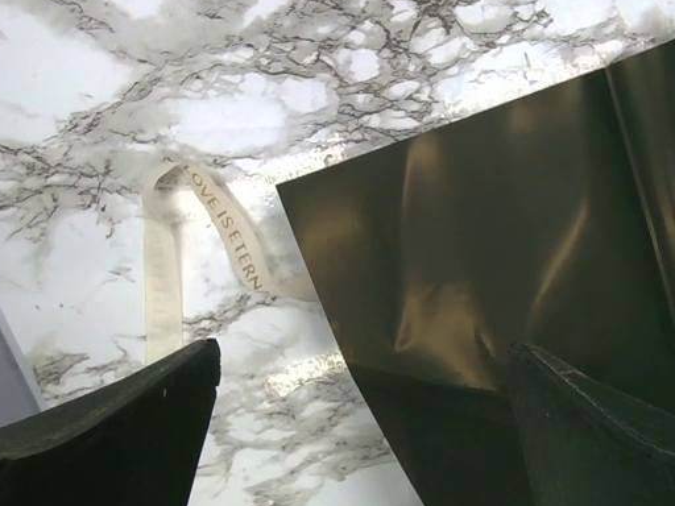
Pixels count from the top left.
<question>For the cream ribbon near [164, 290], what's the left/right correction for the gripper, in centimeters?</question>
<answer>15 centimeters left.</answer>
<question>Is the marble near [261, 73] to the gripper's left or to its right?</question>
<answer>The answer is left.</answer>
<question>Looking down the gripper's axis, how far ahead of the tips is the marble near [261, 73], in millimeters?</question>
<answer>About 253 millimeters, forward only.</answer>
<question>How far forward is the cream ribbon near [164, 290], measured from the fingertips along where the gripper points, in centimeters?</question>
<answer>Around 15 centimeters to go.</answer>
